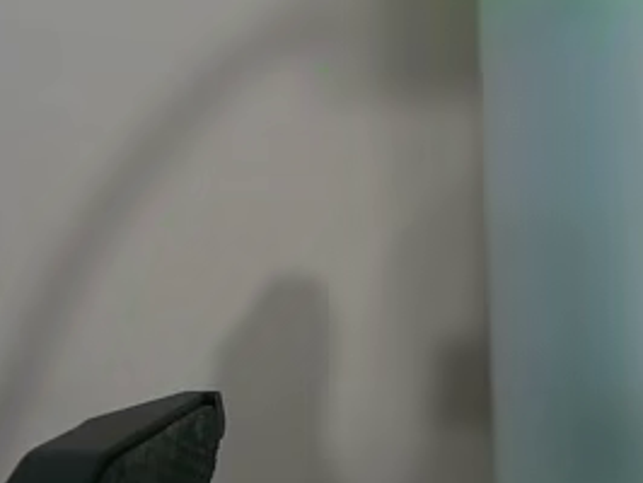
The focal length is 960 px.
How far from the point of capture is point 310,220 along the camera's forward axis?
0.137 metres

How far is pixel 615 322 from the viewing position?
0.114m

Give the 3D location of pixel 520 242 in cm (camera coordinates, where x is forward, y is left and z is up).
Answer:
(12.2, -2.6, 0.0)

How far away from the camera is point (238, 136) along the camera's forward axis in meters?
0.143

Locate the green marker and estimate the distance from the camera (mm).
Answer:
(583, 271), 116 mm

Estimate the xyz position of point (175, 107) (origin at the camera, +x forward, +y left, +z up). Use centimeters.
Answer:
(14.7, 2.1, 1.9)

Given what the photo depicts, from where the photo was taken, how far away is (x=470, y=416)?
125 millimetres

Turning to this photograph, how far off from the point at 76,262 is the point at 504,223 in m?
0.062

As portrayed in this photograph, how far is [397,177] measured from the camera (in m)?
0.135

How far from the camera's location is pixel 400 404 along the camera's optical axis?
0.128 metres

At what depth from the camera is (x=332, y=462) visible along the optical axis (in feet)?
0.422

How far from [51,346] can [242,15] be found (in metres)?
0.055

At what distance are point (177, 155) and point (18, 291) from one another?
3.0 cm

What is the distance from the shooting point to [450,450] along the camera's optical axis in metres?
0.125

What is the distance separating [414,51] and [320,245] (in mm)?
31
